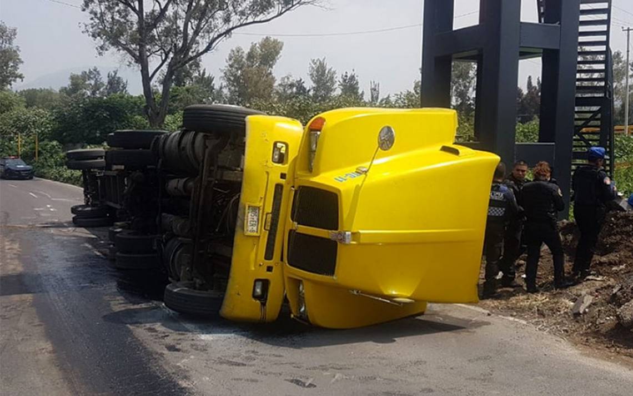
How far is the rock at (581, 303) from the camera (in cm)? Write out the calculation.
Opposite edges: (589, 294), (574, 314)
Actual size ≈ 26.6 cm
Size in pixels = √((589 − 574)² + (314 − 294)²) = 25 px
Focal length ≈ 680 px
Distance from the camera = focal length × actual size / size in pixels = 680 × 26.6 / 25 = 723.5 cm
